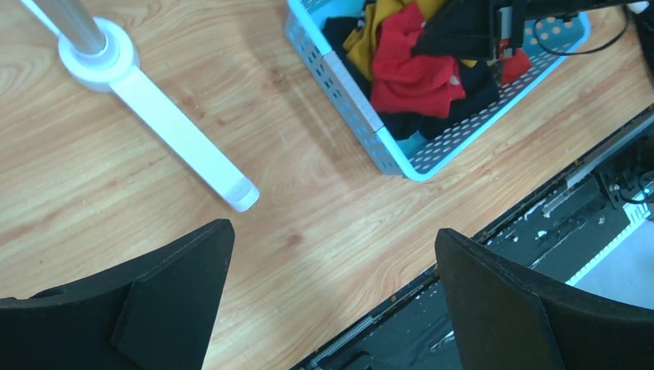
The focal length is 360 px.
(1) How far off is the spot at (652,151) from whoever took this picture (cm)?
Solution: 51
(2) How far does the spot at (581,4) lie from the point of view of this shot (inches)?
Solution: 11
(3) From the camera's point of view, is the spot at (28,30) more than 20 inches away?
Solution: no
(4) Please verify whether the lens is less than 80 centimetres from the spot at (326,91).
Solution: yes
